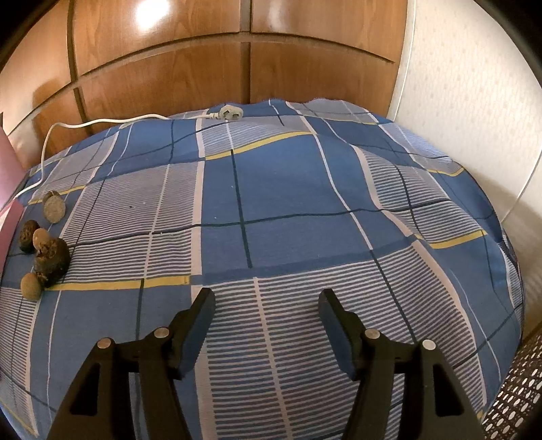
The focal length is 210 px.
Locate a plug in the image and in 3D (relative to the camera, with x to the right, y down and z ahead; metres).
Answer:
(230, 112), at (-0.054, -0.188, 0.275)

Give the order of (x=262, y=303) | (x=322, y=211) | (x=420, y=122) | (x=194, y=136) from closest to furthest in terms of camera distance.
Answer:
(x=262, y=303) < (x=322, y=211) < (x=194, y=136) < (x=420, y=122)

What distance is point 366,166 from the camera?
0.187 metres

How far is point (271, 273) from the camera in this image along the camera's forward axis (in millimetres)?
133

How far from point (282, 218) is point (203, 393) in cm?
13.5

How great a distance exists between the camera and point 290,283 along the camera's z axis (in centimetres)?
12.9

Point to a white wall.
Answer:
(467, 85)

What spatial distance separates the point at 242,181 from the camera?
195 mm

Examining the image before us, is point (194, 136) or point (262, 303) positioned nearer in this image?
point (262, 303)

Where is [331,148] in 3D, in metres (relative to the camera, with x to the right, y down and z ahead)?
(0.069, -0.091, 0.197)

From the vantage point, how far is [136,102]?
30.5 centimetres

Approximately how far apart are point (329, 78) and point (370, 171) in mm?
331

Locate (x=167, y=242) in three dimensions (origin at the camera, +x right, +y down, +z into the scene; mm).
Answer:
(-75, 5, 146)

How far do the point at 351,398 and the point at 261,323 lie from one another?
69 mm

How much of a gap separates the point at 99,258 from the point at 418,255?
10.16 inches

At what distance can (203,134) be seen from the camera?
22.8cm

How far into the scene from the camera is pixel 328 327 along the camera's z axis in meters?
0.093

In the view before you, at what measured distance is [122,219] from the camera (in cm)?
16.2

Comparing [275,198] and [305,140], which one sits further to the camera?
[305,140]
